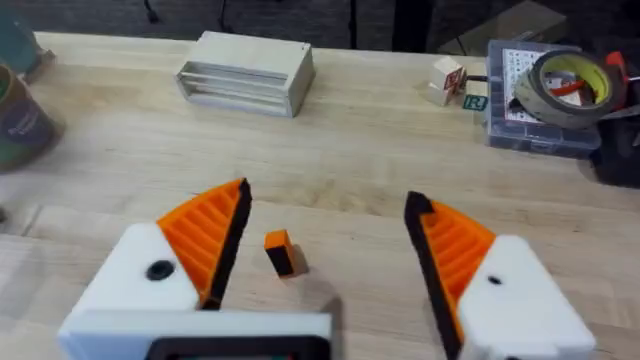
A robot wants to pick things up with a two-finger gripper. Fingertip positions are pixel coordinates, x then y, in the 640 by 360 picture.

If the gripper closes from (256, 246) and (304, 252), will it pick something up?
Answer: Yes

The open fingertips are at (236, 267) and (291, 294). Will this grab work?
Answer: No

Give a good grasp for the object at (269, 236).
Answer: [[259, 253], [299, 246]]

